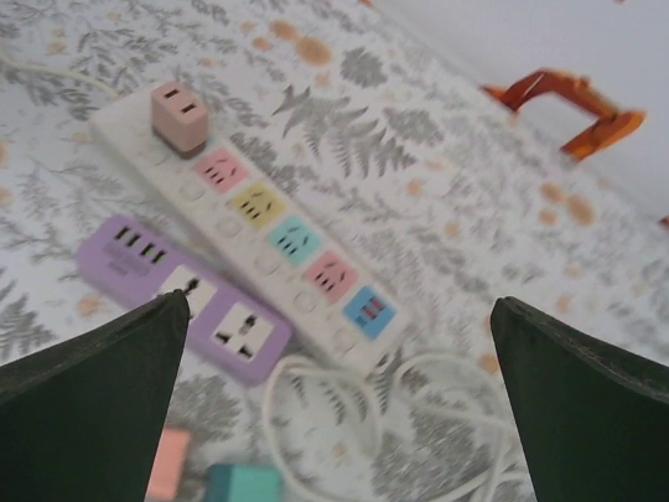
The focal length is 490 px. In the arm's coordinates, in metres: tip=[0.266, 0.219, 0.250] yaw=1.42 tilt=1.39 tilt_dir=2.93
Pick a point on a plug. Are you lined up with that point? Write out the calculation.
Plug: at (179, 115)
Where the gripper would land, going straight down: (232, 426)
Gap right in the picture ≈ -0.074 m
Gap up in the picture ≈ 0.201 m
Picture right, in the arm's axes = (cos(yaw), sin(yaw)) = (cos(1.42), sin(1.42)) = (0.150, 0.989)
Picture up, in the arm's axes = (-sin(yaw), cos(yaw)) = (-0.989, 0.150)
Move = gap right × picture right + gap up × picture up = -0.074 × (0.150, 0.989) + 0.201 × (-0.989, 0.150) = (-0.210, -0.043) m
Target = tip + move = (0.266, 0.219) + (-0.210, -0.043) = (0.056, 0.176) m
Length of the move = √((-0.210)² + (-0.043)²) = 0.214 m
Lined up (within 0.02 m)? 0.214 ≥ 0.02, so no
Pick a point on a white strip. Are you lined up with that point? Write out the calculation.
White strip: at (269, 239)
Where the gripper would land, going straight down: (232, 426)
Gap right in the picture ≈ 0.009 m
Gap up in the picture ≈ 0.137 m
Picture right, in the arm's axes = (cos(yaw), sin(yaw)) = (cos(1.42), sin(1.42)) = (0.150, 0.989)
Picture up, in the arm's axes = (-sin(yaw), cos(yaw)) = (-0.989, 0.150)
Move = gap right × picture right + gap up × picture up = 0.009 × (0.150, 0.989) + 0.137 × (-0.989, 0.150) = (-0.134, 0.029) m
Target = tip + move = (0.266, 0.219) + (-0.134, 0.029) = (0.132, 0.248) m
Length of the move = √((-0.134)² + 0.029²) = 0.137 m
Lined up (within 0.02 m)? 0.137 ≥ 0.02, so no
